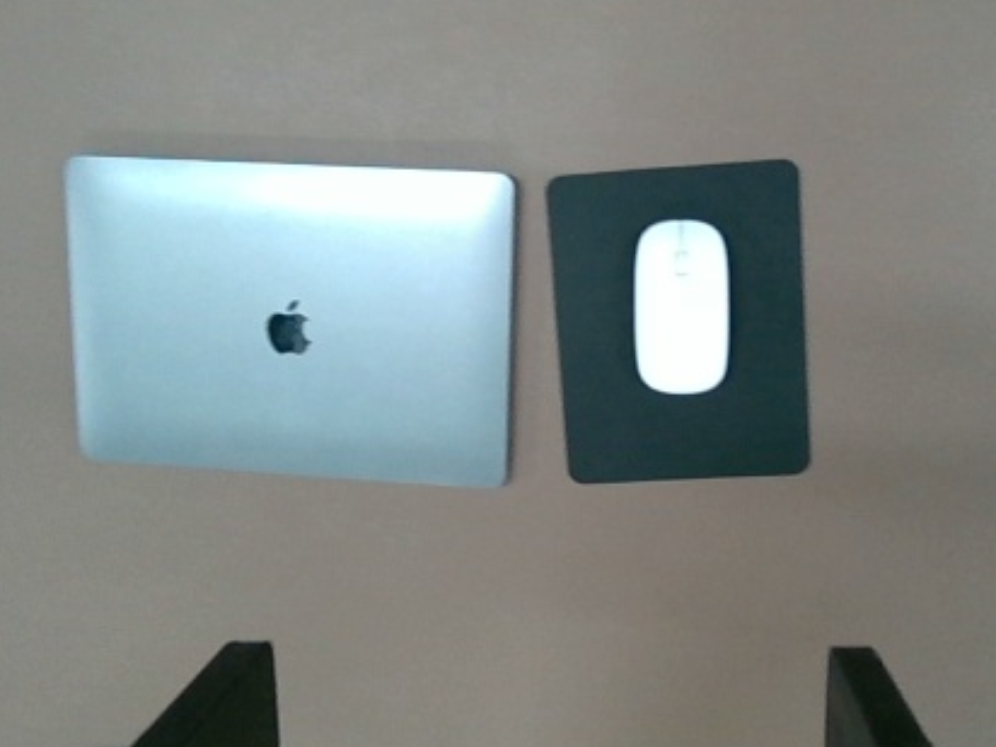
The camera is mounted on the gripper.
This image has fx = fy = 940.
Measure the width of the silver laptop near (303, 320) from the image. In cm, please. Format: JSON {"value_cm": 21.2}
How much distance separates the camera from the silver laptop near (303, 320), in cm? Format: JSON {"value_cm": 62.9}
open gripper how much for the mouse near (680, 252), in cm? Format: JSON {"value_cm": 6.0}
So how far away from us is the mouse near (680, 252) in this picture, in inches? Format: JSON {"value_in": 23.5}
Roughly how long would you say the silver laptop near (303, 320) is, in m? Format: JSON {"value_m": 0.306}
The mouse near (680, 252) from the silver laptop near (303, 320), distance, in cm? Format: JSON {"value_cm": 25.6}
